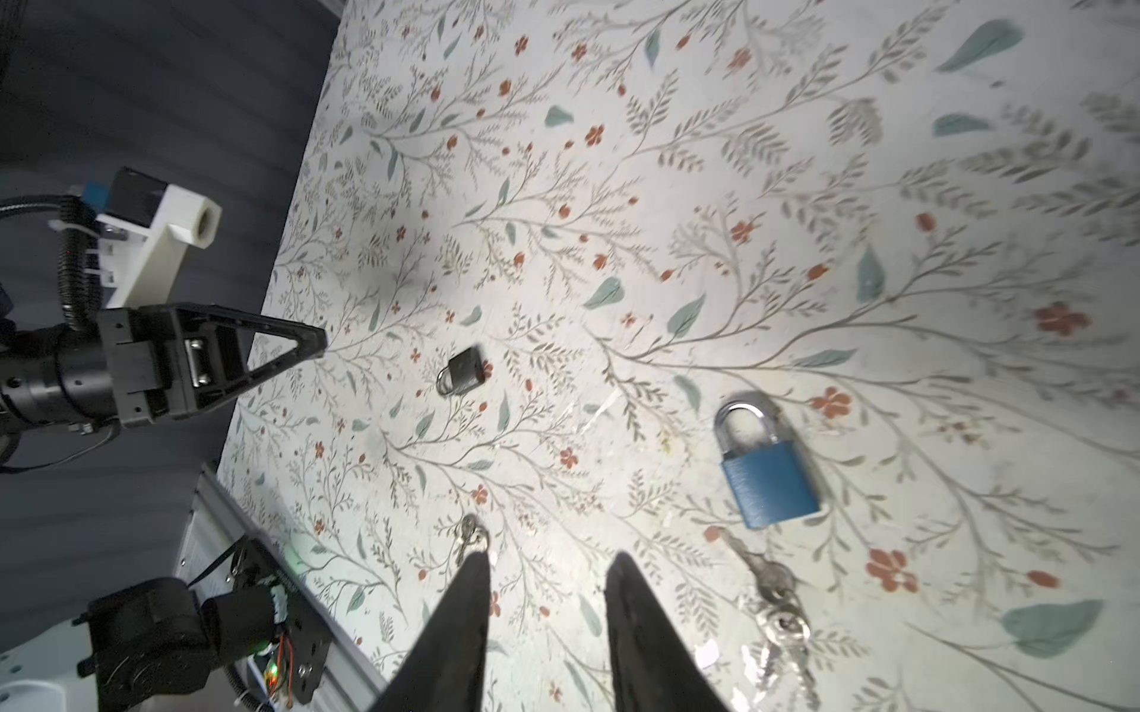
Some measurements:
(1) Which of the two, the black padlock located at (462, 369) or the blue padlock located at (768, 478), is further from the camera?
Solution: black padlock
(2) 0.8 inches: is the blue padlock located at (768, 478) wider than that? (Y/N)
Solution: Y
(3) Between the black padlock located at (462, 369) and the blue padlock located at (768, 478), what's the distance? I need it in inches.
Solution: 9.3
